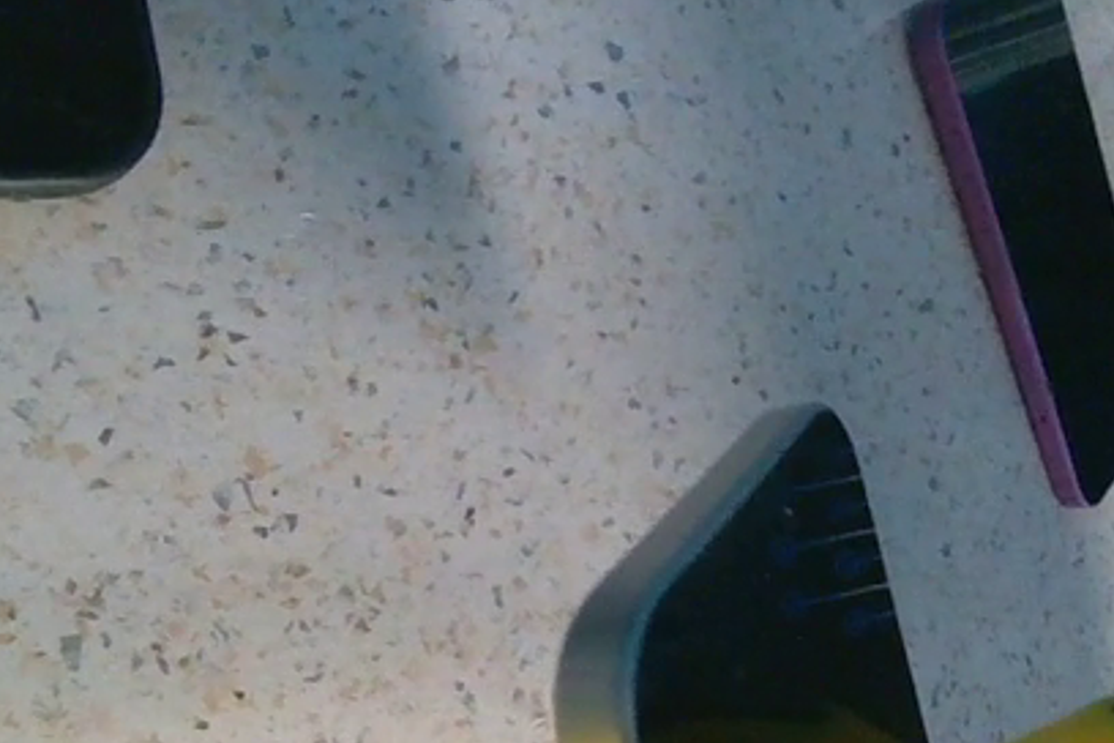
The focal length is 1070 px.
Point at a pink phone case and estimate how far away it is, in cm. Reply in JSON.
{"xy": [932, 61], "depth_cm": 26.2}
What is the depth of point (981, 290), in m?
0.284
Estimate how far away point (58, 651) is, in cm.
13.1
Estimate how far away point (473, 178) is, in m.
0.175
